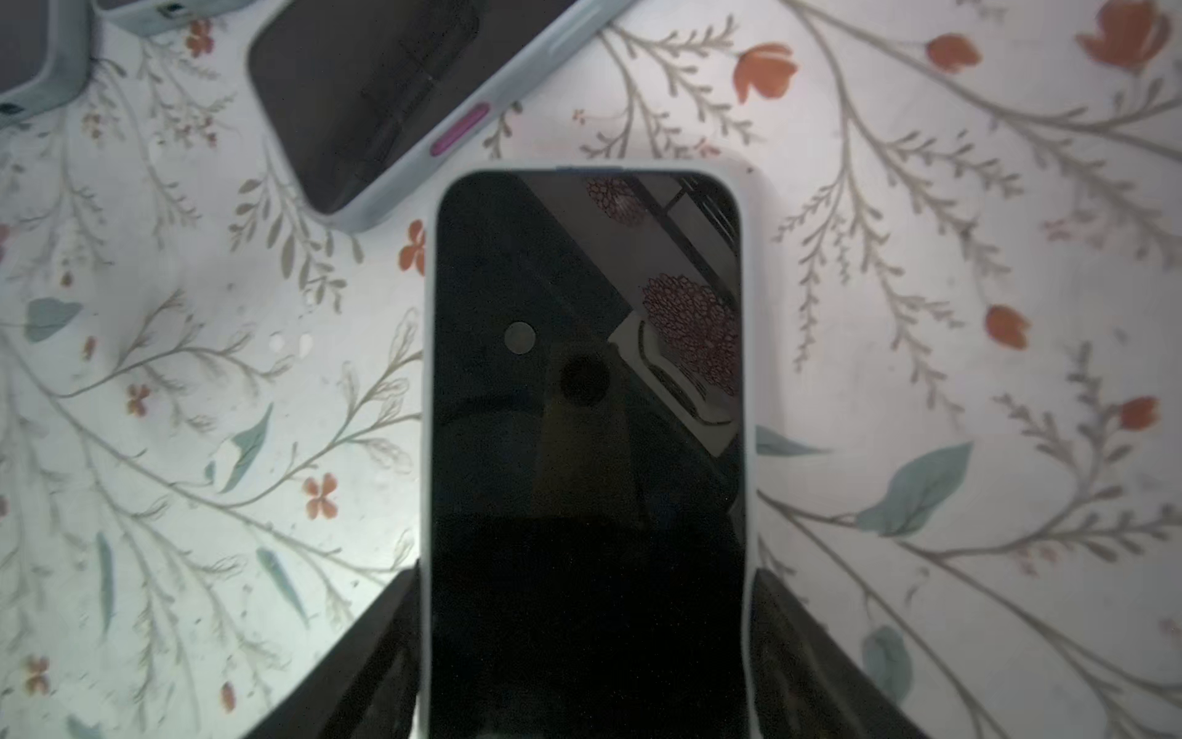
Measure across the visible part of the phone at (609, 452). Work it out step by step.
Real span ≈ 7.0 cm
Opposite edges: (424, 451), (747, 454)
Span in the image = √((747 - 424)² + (454 - 451)²) = 323 px
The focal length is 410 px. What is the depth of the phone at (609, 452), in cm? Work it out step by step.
Distance from the camera = focal length × real span / span in the image = 410 × 7.0 / 323 = 8.9 cm
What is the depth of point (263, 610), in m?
0.132
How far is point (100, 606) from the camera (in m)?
0.148
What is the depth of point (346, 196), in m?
0.123
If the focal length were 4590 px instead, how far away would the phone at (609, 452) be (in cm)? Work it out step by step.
Distance from the camera = focal length × real span / span in the image = 4590 × 7.0 / 323 = 99.5 cm
